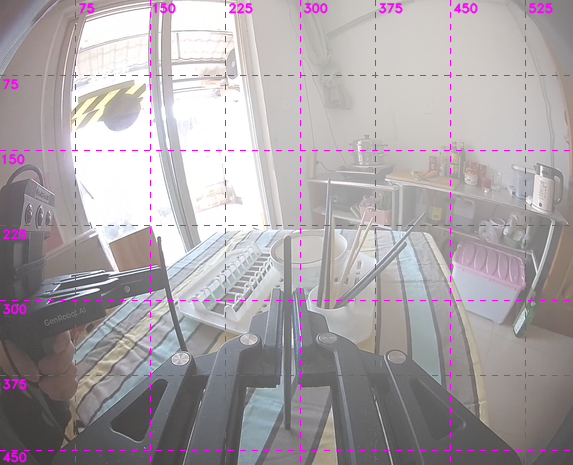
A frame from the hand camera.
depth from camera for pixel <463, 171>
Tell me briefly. Around 41.7 in.
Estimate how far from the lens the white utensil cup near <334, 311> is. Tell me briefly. 11.0 in, roughly.
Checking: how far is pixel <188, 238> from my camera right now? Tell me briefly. 52.2 in, roughly.
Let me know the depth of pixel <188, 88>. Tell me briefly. Roughly 92.7 in.
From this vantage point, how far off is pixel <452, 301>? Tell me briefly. Approximately 12.4 in.
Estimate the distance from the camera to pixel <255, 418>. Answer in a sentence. The depth is 8.1 in.
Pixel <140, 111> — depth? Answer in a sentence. It's 36.6 in away.
